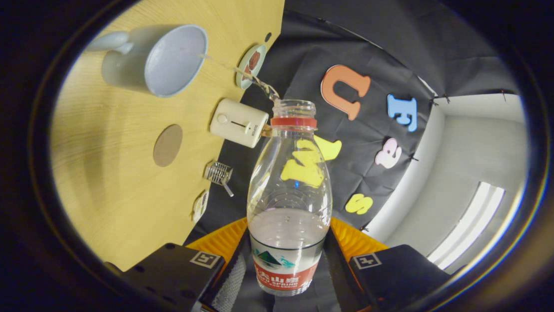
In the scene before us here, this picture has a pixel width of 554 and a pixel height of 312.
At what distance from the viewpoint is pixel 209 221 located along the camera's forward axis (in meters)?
1.01

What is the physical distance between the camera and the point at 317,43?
2.227ft

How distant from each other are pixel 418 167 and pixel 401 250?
5.636 feet

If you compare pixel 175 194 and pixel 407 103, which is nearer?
pixel 175 194

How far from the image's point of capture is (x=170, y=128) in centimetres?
26.2

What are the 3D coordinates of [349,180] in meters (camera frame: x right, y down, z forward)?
(0.498, 0.197, 1.036)

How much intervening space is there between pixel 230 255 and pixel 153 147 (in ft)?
0.84

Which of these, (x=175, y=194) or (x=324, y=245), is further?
(x=175, y=194)

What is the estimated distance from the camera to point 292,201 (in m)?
0.10

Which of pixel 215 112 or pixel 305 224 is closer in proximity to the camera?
pixel 305 224

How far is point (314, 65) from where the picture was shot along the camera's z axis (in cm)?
73.8

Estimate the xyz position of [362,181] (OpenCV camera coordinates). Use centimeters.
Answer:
(61.0, 21.5, 105.2)

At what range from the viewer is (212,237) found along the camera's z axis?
0.10m

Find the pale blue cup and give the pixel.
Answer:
(156, 60)

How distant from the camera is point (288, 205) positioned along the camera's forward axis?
0.10m

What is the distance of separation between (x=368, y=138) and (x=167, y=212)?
3.662 feet

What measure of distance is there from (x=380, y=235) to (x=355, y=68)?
1.97 metres

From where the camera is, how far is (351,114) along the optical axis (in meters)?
0.87
